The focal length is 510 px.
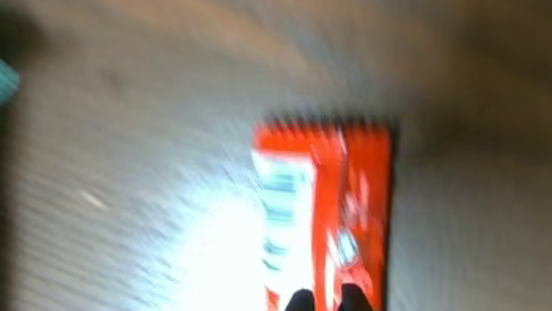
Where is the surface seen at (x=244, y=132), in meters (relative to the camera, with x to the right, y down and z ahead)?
(-0.008, -0.006, 0.137)

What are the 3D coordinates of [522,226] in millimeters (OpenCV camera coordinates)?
(62, 18, 123)

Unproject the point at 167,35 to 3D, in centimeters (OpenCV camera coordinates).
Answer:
(-2.9, -3.2, 13.8)

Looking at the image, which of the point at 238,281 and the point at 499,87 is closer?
the point at 499,87

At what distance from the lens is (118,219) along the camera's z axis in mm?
151

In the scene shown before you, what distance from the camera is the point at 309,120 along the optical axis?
0.433ft

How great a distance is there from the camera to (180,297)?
151 millimetres

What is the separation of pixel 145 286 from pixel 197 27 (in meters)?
0.076

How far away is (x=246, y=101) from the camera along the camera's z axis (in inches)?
5.33

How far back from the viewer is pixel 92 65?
0.475ft

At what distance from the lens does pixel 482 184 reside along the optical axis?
0.406ft

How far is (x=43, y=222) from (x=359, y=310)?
0.368 ft

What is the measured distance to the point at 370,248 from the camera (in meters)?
0.131

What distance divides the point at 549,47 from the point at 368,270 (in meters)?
0.071

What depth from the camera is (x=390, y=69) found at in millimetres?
125

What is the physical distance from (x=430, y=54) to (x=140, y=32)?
0.251ft

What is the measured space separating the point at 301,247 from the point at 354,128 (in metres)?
0.034

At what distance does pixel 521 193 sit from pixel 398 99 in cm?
3.8

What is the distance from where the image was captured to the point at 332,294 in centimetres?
13.3

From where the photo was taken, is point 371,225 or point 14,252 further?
point 14,252
